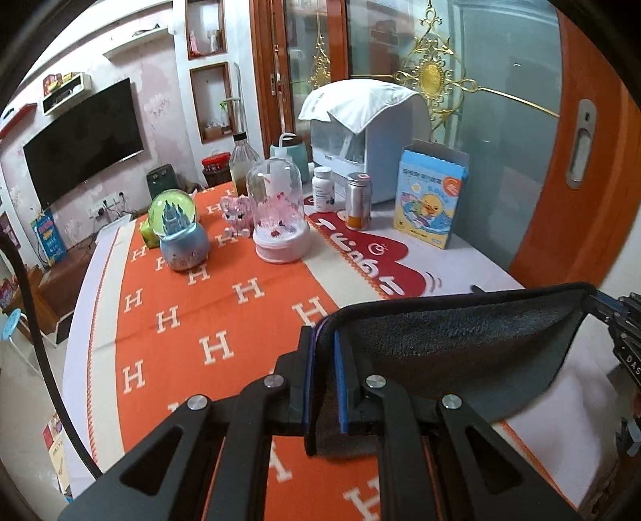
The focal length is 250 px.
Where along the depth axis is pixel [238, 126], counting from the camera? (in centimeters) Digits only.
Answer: 160.3
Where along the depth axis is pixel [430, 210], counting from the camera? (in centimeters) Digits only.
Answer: 42.9
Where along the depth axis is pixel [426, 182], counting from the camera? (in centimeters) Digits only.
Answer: 40.3
